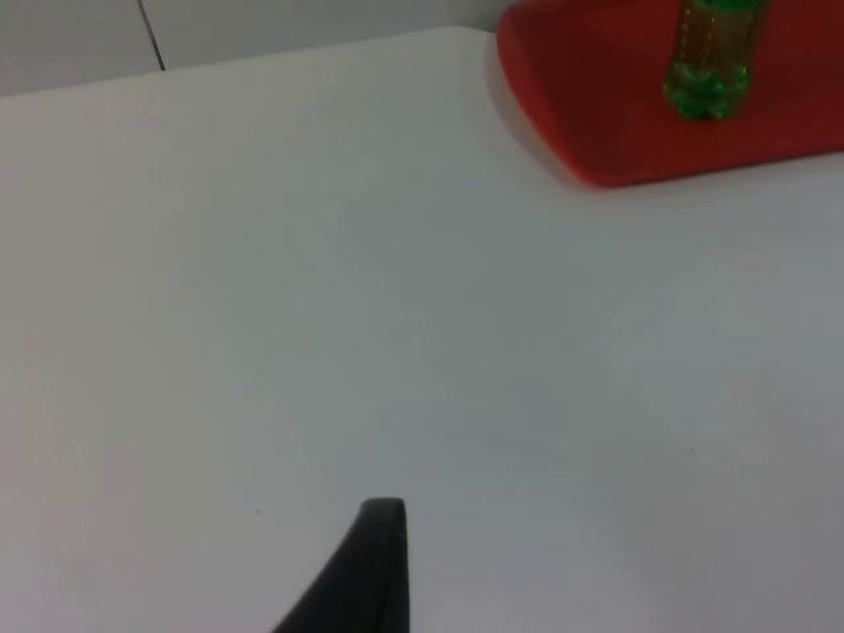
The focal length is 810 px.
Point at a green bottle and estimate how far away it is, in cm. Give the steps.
Position in the image: (707, 75)
Edge pixels: (674, 48), (750, 63)
Size in pixels = sqrt((750 - 674)^2 + (63 - 48)^2) = 77 px
Actual size ≈ 5.7 cm
Depth = focal length * actual size / size in pixels = 810 * 5.7 / 77 = 60.0 cm
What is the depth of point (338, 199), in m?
0.608
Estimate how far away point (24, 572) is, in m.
0.426
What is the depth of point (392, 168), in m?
0.628
